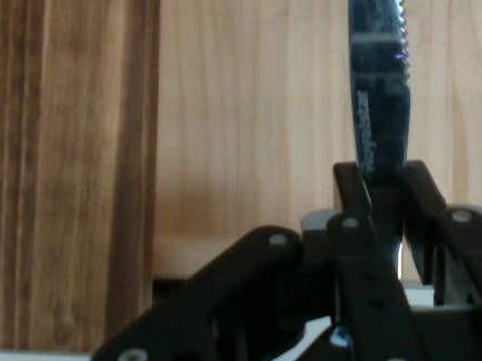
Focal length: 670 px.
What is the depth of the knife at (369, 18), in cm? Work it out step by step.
Physical span ≈ 1.4 cm
Opposite edges: (349, 19), (403, 17)
Span in pixels = √((403 - 349)² + (19 - 17)²) = 54 px
Distance = focal length × physical span / span in pixels = 670 × 1.4 / 54 = 17.4 cm
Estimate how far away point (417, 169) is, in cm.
18.5
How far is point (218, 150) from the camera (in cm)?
39.6
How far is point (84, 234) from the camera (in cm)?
29.3
